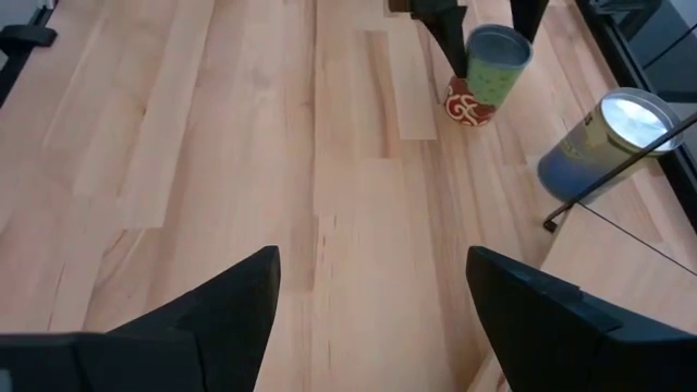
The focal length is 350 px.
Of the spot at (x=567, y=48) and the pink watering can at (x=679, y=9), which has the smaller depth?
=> not in the image
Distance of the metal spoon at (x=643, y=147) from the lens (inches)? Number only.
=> not in view
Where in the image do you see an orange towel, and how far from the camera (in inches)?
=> not in frame
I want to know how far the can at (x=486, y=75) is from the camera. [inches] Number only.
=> 13.4
